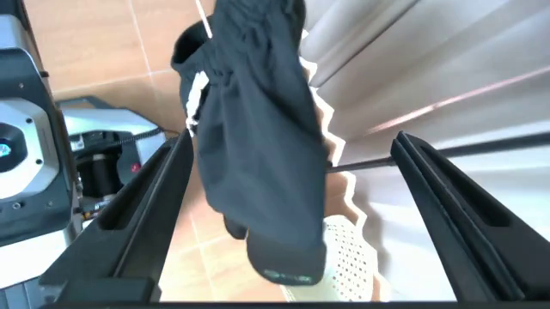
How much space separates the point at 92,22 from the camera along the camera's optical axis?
3.938 feet

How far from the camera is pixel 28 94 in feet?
1.353

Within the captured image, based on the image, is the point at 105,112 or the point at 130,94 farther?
the point at 130,94

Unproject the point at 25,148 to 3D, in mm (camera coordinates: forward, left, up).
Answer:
(392, 357, 7)

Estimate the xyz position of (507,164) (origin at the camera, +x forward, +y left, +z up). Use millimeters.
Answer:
(679, -582, -28)

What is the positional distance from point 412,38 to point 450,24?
13.0 centimetres

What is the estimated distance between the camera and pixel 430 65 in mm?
768

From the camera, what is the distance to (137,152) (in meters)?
1.000

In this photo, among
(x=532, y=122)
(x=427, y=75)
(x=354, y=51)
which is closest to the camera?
(x=532, y=122)

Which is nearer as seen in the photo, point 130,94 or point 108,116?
point 108,116

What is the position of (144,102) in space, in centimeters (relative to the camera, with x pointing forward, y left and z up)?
(124.0, 58.0, 22.9)

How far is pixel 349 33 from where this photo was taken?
106.2 cm

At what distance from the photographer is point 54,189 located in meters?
0.410

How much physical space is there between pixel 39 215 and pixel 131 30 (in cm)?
111.4

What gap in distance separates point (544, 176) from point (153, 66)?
140.5 centimetres

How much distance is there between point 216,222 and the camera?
4.089ft

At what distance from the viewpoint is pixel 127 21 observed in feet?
4.084

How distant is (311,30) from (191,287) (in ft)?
4.250

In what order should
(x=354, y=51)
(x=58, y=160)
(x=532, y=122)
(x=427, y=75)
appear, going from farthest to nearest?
(x=354, y=51)
(x=427, y=75)
(x=532, y=122)
(x=58, y=160)

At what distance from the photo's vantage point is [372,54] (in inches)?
38.75

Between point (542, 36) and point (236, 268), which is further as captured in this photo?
point (236, 268)

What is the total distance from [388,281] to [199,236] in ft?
2.723

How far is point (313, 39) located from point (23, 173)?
124.0 centimetres
